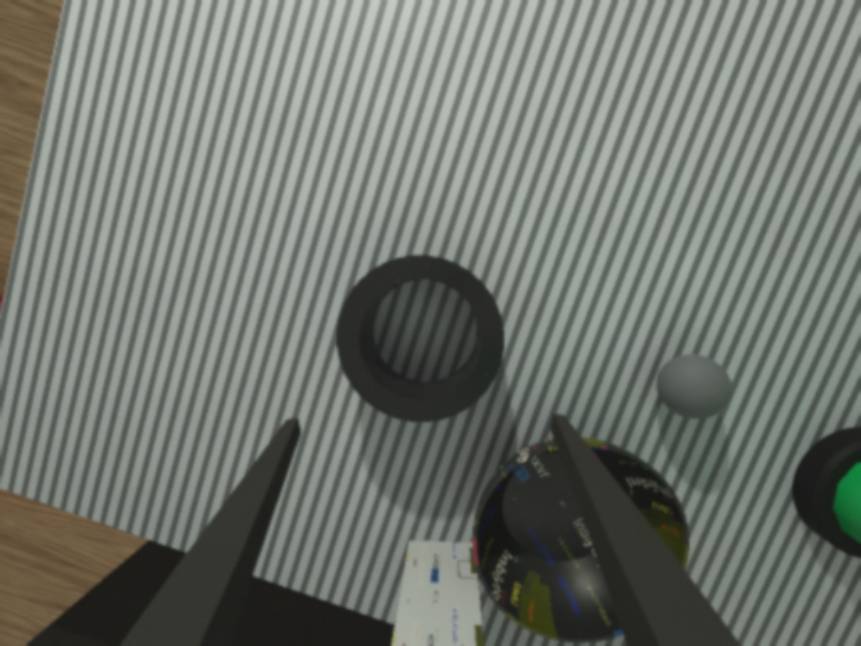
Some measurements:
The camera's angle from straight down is 6°.
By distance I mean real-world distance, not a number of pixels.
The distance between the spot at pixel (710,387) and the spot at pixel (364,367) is 0.215 meters.
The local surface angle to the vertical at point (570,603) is 28°.
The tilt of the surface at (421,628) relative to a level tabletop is 90°.
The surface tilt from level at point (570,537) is 0°.
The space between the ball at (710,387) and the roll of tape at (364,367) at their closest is 0.111 meters.
